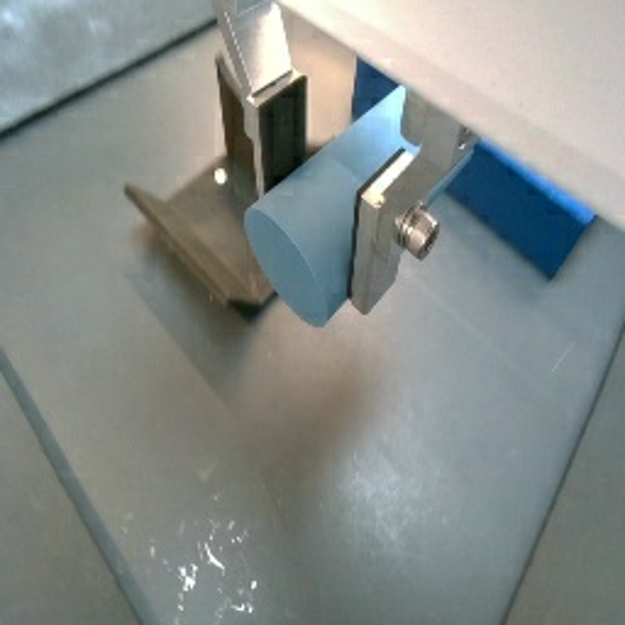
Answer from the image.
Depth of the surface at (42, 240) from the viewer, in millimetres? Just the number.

310

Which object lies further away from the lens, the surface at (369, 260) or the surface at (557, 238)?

surface at (557, 238)

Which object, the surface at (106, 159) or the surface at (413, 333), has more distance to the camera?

surface at (106, 159)

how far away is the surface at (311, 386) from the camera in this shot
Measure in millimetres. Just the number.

261

